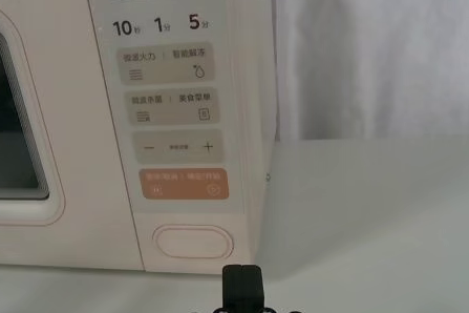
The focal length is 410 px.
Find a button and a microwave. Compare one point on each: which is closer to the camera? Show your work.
Button: pixel (180, 241), depth ≈ 29.0 cm
Microwave: pixel (80, 62), depth ≈ 25.0 cm
Compare the depths: 25.0 < 29.0
Closer to the camera: microwave
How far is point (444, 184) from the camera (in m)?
0.406
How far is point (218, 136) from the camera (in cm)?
25.4
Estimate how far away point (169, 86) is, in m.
0.246
